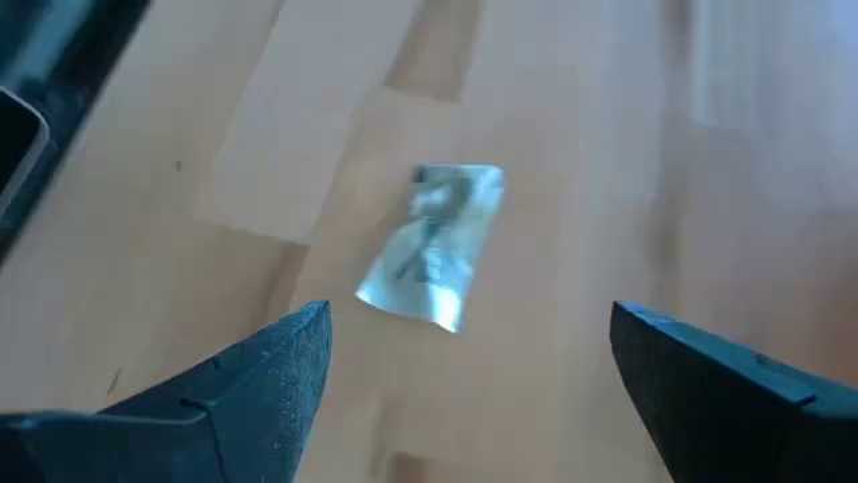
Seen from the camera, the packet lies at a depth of 15cm.
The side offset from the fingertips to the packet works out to 1cm left.
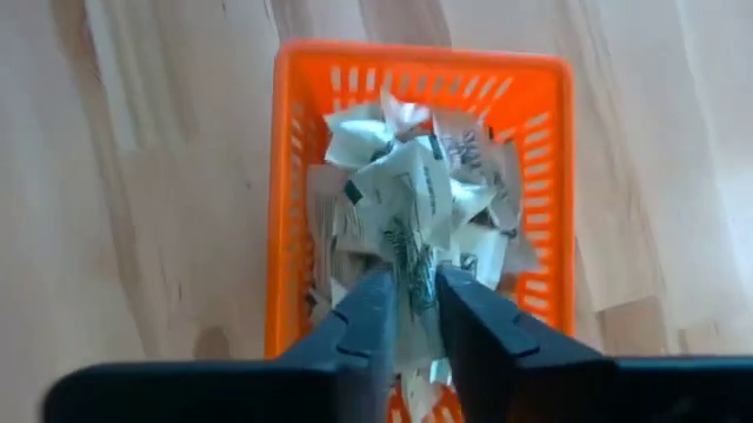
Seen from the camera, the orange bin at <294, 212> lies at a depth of 15cm.
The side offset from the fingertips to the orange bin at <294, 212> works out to 4cm left.
